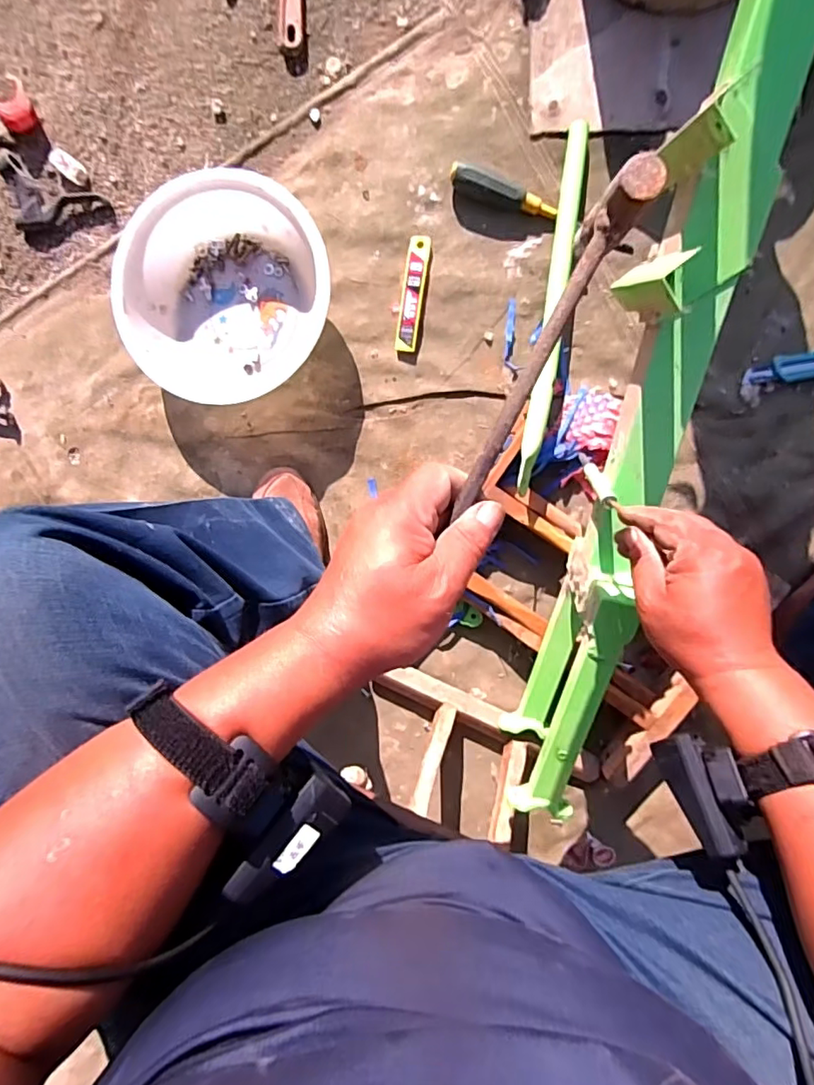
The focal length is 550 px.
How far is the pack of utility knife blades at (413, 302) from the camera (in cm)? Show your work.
Endpoints: (421, 235), (404, 355)
Real size ~ 14.8 cm
Size in the image = sqrt((421 - 404)**2 + (355 - 235)**2) = 121 px
Depth = focal length * real size / size in the image = 550 * 14.8 / 121 = 67.3 cm
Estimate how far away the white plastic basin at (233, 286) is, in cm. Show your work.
Endpoints: (220, 166), (220, 406)
Real size ~ 28.2 cm
Size in the image = 406 - 166 = 240 px
Depth = focal length * real size / size in the image = 550 * 28.2 / 240 = 64.6 cm
